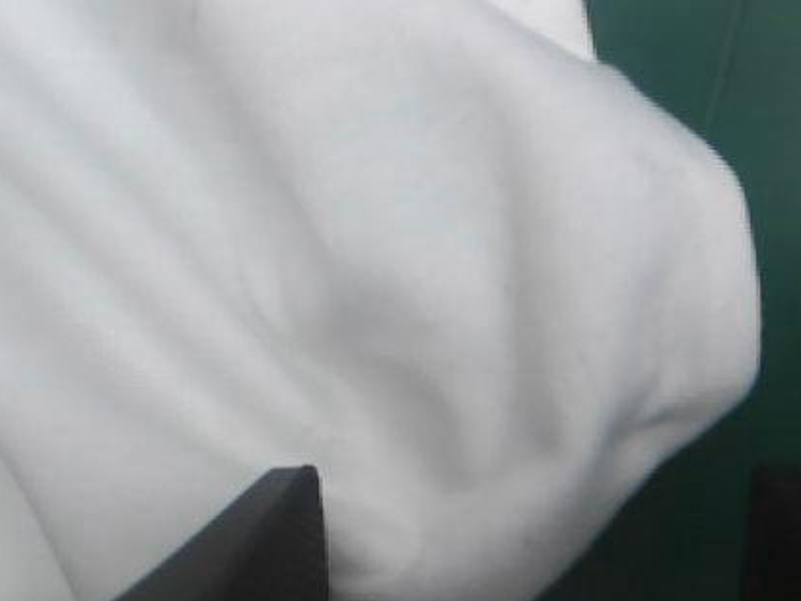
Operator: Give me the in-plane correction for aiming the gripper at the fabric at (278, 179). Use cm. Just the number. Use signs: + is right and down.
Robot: [-3.3, -4.1]
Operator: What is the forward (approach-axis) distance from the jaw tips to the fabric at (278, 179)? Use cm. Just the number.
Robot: 2.1
